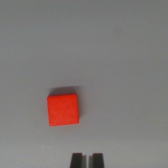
Q1. the depth at the small red block located at <63, 109>? A rough figure will do. Say it as you would aloud.
A1. four hundred seventeen millimetres

Q2. Grasp planning: width of the small red block located at <63, 109>? A rough figure will do. Say it as you would aloud.
A2. forty-five millimetres

